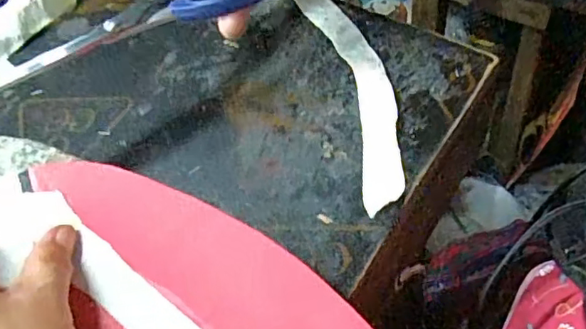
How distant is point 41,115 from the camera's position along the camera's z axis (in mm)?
398

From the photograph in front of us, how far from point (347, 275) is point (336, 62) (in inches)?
5.90

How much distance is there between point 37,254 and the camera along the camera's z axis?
27.5cm

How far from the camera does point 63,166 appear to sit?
1.094 feet

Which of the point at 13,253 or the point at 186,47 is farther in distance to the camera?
the point at 186,47

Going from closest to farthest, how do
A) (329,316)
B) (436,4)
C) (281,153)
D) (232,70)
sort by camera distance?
1. (329,316)
2. (281,153)
3. (232,70)
4. (436,4)

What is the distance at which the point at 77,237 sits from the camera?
300 mm

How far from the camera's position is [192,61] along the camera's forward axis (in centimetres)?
39.9

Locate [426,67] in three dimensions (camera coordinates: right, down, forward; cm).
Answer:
(8.8, -6.3, 35.8)

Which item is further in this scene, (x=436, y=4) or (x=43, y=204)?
(x=436, y=4)

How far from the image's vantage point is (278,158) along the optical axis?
13.37 inches

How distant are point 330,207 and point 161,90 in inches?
5.94

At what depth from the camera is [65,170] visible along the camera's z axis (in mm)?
330

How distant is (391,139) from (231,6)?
11.8cm

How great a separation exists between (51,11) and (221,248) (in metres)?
0.271

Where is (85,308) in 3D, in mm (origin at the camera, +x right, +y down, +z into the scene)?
(-94, 66, 281)

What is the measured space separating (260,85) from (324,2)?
0.286ft

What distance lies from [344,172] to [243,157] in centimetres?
6.3

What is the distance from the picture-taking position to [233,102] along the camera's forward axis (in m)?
0.374

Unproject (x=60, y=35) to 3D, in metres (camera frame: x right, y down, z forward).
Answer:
(-0.170, -0.097, 0.443)

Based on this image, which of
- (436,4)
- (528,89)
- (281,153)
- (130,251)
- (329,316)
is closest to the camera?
(329,316)

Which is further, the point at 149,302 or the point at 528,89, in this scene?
the point at 528,89

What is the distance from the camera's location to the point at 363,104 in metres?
0.351
